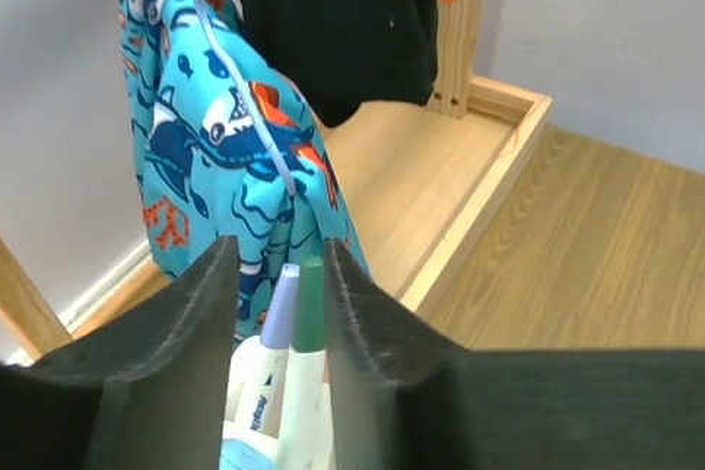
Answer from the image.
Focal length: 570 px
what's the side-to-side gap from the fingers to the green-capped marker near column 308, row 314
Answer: 0.8 centimeters to the right.
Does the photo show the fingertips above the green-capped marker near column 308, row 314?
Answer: Yes.
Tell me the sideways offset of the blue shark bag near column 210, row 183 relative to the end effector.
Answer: 3.5 centimeters to the left.
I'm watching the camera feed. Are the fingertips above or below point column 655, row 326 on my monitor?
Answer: Above.
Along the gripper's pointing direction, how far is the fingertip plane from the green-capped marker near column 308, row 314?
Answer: 1.2 centimeters.
